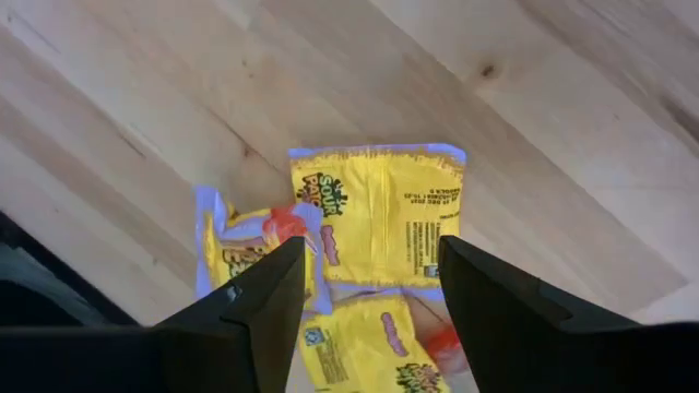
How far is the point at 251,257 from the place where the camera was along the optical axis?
0.180 metres

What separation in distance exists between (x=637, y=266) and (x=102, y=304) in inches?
13.35

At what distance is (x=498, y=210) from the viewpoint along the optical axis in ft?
0.522

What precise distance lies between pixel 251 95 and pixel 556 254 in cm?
16.0

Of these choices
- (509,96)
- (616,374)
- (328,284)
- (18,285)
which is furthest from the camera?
(18,285)

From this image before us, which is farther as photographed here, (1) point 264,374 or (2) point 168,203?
(2) point 168,203

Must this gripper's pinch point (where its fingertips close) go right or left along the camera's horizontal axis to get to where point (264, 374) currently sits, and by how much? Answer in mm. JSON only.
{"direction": "left", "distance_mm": 26}

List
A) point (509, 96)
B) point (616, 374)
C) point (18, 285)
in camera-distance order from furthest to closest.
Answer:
point (18, 285), point (509, 96), point (616, 374)

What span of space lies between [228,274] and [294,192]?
5.9cm

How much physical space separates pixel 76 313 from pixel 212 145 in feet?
0.685

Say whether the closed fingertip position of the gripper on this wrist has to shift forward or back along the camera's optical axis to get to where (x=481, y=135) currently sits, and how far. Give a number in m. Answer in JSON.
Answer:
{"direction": "forward", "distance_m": 0.040}

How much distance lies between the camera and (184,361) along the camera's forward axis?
3.8cm

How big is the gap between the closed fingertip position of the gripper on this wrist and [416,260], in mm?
64

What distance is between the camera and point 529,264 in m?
0.164

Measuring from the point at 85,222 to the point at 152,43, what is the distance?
0.143 metres

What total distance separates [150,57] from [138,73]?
0.51 inches

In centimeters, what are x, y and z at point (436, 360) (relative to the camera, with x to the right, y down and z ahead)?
(4.7, 8.8, 18.8)

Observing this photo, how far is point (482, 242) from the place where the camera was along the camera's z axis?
16.7 centimetres

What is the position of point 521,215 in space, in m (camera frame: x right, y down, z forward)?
(0.076, 0.009, 0.157)

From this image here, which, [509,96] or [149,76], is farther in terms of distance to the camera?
[149,76]

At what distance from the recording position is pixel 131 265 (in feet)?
0.809

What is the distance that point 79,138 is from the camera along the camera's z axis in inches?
8.48

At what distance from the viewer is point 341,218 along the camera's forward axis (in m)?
0.166

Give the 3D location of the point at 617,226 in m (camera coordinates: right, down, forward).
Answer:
(0.112, 0.014, 0.147)

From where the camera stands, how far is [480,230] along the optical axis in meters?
0.165

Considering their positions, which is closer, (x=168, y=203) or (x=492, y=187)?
(x=492, y=187)

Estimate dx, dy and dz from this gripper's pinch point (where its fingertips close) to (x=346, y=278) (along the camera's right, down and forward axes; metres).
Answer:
(-0.011, 0.025, 0.072)
